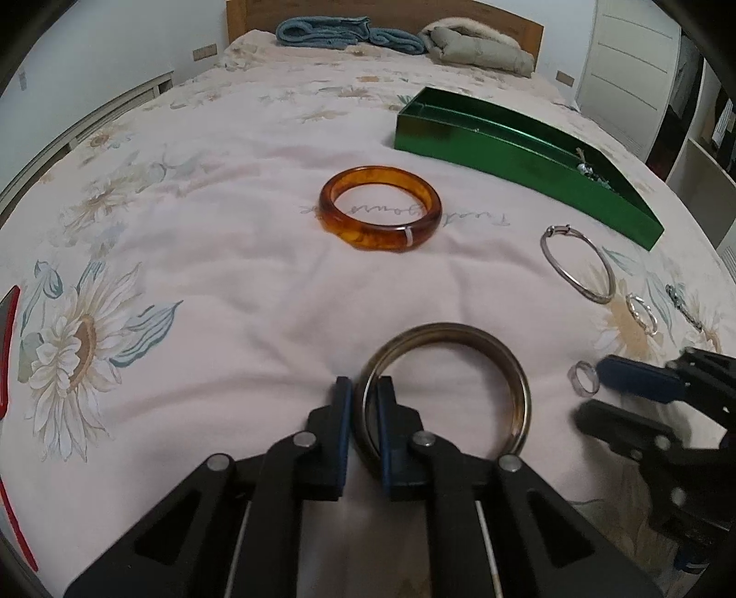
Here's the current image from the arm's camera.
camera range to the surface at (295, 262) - 14.2cm
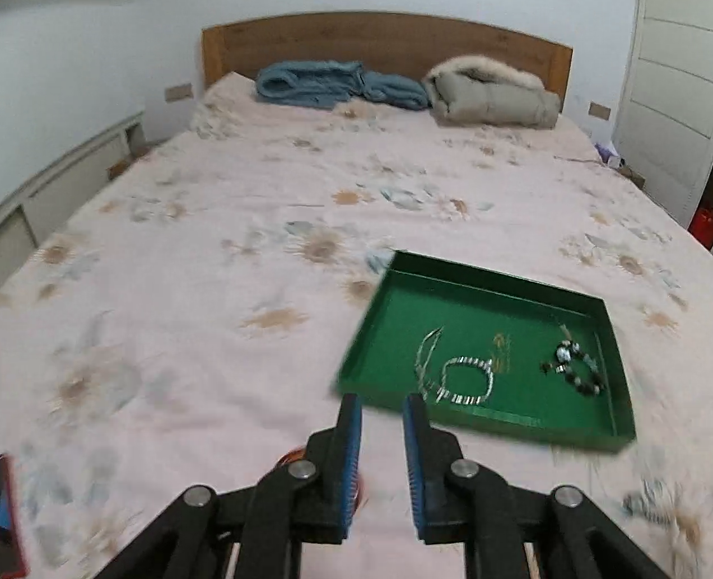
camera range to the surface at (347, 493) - 7.2cm
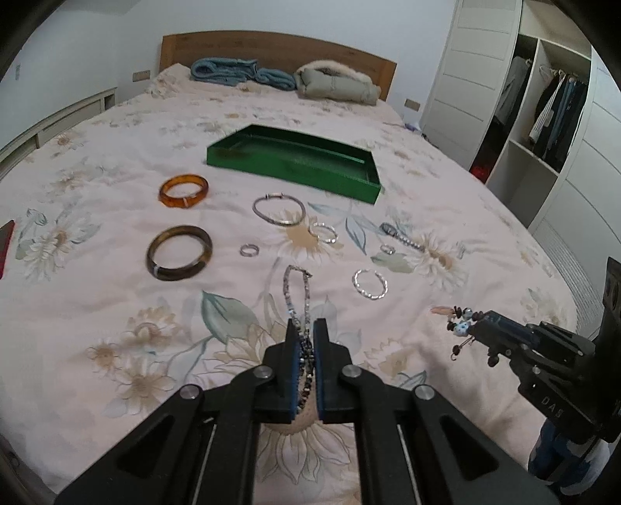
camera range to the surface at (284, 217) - 30.3cm
